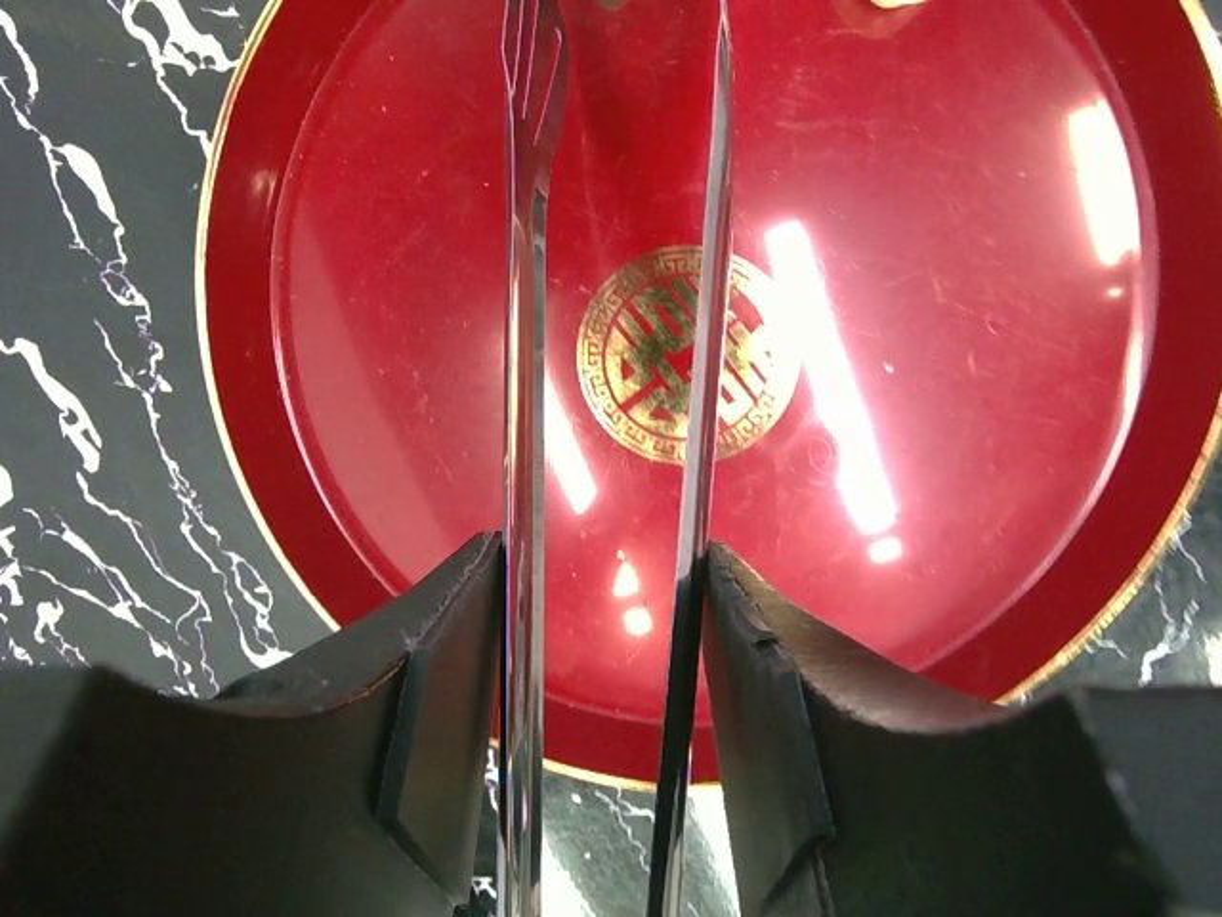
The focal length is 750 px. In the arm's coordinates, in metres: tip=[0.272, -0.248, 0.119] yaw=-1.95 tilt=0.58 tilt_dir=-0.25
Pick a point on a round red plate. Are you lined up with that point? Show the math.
Round red plate: pixel (974, 377)
Spot straight below the gripper: (634, 435)
Gap right in the picture ≈ 0.106 m
Gap up in the picture ≈ 0.023 m
Picture right, in the arm's axes = (cos(yaw), sin(yaw)) = (cos(-1.95), sin(-1.95)) = (-0.370, -0.929)
Picture up, in the arm's axes = (-sin(yaw), cos(yaw)) = (0.929, -0.370)
Move = gap right × picture right + gap up × picture up = 0.106 × (-0.370, -0.929) + 0.023 × (0.929, -0.370) = (-0.018, -0.107) m
Target = tip + move = (0.272, -0.248) + (-0.018, -0.107) = (0.254, -0.355) m
Distance to move = √((-0.018)² + (-0.107)²) = 0.109 m
Lined up (within 0.02 m)? 0.109 ≥ 0.02, so no
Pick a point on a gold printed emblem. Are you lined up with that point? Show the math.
Gold printed emblem: pixel (638, 325)
Spot straight below the gripper: (634, 435)
Gap right in the picture ≈ 0.000 m
Gap up in the picture ≈ 0.037 m
Picture right, in the arm's axes = (cos(yaw), sin(yaw)) = (cos(-1.95), sin(-1.95)) = (-0.370, -0.929)
Picture up, in the arm's axes = (-sin(yaw), cos(yaw)) = (0.929, -0.370)
Move = gap right × picture right + gap up × picture up = 0.000 × (-0.370, -0.929) + 0.037 × (0.929, -0.370) = (0.034, -0.014) m
Target = tip + move = (0.272, -0.248) + (0.034, -0.014) = (0.306, -0.262) m
Distance to move = √(0.034² + (-0.014)²) = 0.037 m
Lined up (within 0.02 m)? 0.037 ≥ 0.02, so no
